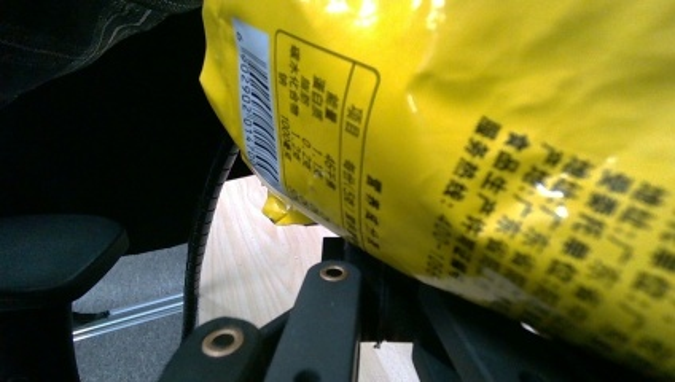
Compute the depth of the surface at (94, 280) in camera coordinates. Tell me briefly.
=> About 25.0 centimetres.
How far away does the surface at (526, 355) sit from the point where this was shot? Tell me briefly.
=> Around 5.4 centimetres.
From where this photo was taken, how far away is the surface at (89, 325)? Tell me briefly.
=> 106.4 centimetres.
How far apart are the surface at (94, 280) and the surface at (89, 325) in real space, point to point? Tell me briefly.
=> Around 106.4 centimetres.
Tell me the depth offset from the surface at (441, 209) to the surface at (81, 223). Answer in a sentence.
=> It's 23.1 centimetres farther away.
Along the viewing direction, how far away is the surface at (155, 284)? Tell me briefly.
=> Roughly 120.6 centimetres from the viewpoint.
What's the distance from my viewpoint to the surface at (293, 116)? Tell me briefly.
=> Approximately 6.6 centimetres.
How much distance lies between the surface at (155, 284) and the surface at (441, 209), point to point? Tell me briefly.
=> Best guess: 136.4 centimetres.
